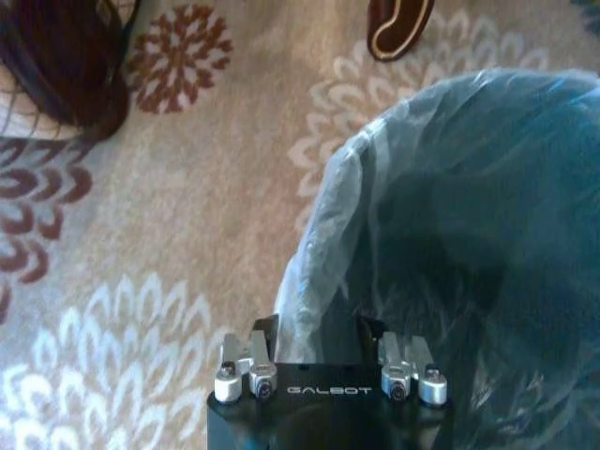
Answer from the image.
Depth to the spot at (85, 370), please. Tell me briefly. Close to 41.8cm.
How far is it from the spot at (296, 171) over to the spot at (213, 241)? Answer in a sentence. It's about 15.3cm.
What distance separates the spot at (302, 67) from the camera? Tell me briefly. Depth: 54.2cm.
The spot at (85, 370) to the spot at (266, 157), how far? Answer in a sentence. My estimate is 35.2cm.
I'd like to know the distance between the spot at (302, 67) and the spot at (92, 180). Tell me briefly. 40.2cm
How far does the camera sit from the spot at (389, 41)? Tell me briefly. About 49.8cm.
